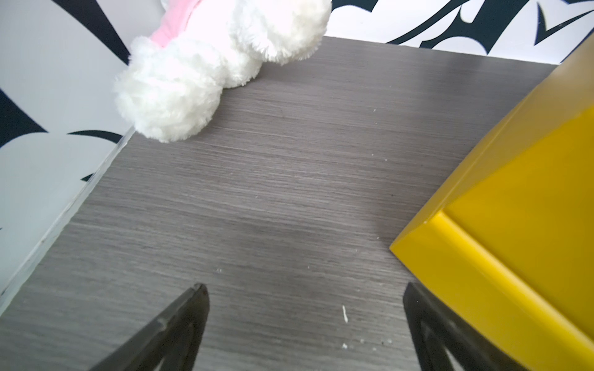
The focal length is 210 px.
Q: Is the tool tip left of the plush toy?
A: no
Q: What is the projected distance from the fingertips to the plush toy along the approach direction in cm?
A: 17.9 centimetres
Q: Say whether I should move up or down, in my camera's view, to point at the plush toy.
A: up
